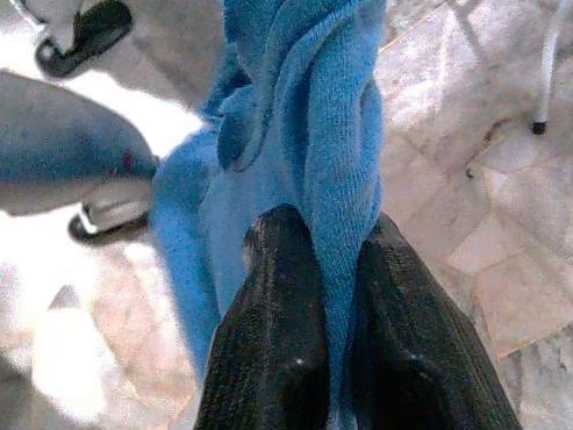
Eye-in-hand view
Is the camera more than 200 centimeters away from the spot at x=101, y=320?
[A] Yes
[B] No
B
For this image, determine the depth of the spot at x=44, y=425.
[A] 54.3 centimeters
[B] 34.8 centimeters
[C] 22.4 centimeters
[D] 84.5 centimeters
D
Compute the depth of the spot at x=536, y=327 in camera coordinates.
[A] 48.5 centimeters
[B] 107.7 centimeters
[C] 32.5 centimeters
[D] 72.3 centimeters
B
